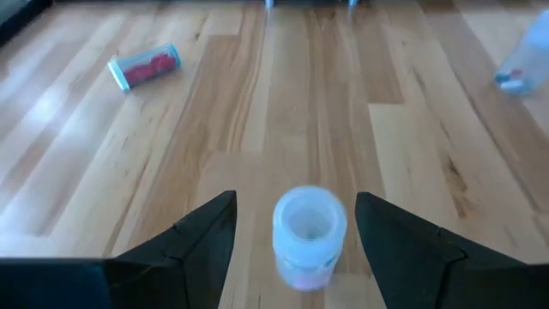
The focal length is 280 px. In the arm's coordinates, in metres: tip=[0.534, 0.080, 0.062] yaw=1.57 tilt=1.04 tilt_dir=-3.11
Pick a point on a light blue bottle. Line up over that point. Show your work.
Light blue bottle: pixel (523, 71)
Spot straight below the gripper: (301, 217)
Gap right in the image ≈ 0.199 m
Gap up in the image ≈ 0.150 m
Image right, in the arm's axes = (cos(yaw), sin(yaw)) = (cos(1.57), sin(1.57)) = (0.001, 1.000)
Image up, in the arm's axes = (-sin(yaw), cos(yaw)) = (-1.000, 0.001)
Move = gap right × image right + gap up × image up = 0.199 × (0.001, 1.000) + 0.150 × (-1.000, 0.001) = (-0.150, 0.199) m
New position = tip + move = (0.534, 0.080) + (-0.150, 0.199) = (0.384, 0.279) m
Distance to move = √((-0.150)² + 0.199²) = 0.249 m
Lined up before moving (within 0.02 m)? 0.249 ≥ 0.02, so no
